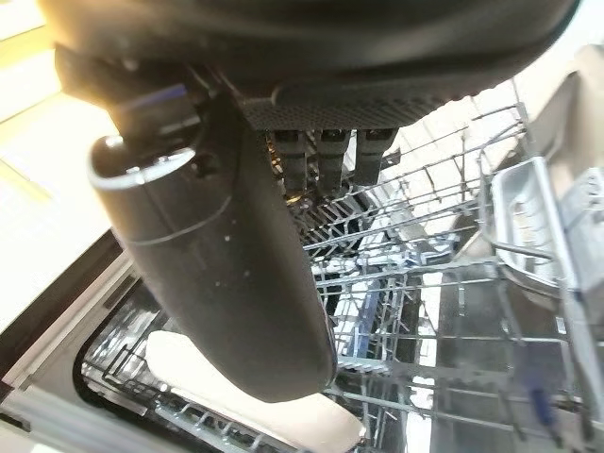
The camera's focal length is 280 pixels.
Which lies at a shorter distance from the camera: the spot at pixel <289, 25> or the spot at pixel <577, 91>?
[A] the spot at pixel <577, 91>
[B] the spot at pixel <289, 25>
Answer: [B]
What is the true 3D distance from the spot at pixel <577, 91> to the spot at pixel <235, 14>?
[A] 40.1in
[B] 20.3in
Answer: [B]
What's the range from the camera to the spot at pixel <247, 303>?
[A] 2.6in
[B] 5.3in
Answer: [A]
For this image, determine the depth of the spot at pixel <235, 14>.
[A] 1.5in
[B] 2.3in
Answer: [A]
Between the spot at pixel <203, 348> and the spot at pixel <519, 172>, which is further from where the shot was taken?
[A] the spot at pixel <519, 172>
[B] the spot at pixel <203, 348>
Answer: [A]
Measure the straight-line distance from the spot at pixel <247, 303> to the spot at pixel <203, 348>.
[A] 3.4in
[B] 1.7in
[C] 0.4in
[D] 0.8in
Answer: [D]
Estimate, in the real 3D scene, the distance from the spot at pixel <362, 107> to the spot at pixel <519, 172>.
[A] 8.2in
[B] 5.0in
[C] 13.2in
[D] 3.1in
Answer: [C]
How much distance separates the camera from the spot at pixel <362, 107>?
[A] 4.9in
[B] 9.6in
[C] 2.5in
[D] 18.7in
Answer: [C]
